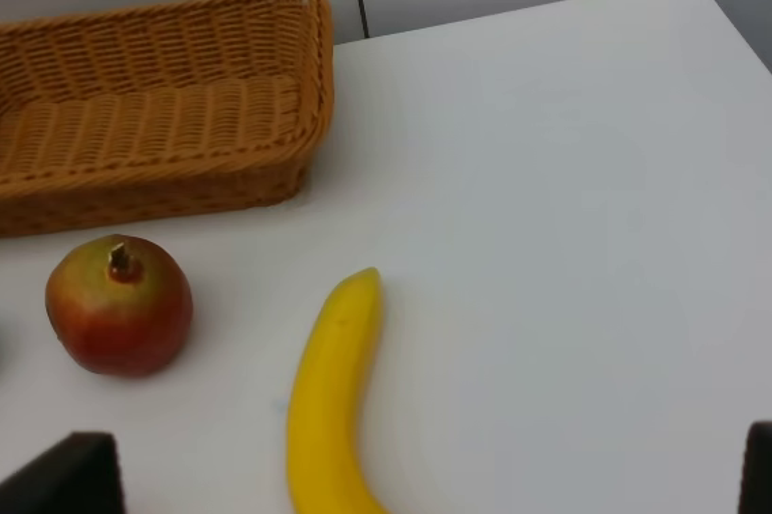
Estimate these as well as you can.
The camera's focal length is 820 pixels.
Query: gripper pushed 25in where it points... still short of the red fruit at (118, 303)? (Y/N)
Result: N
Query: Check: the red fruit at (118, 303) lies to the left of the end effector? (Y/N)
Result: Y
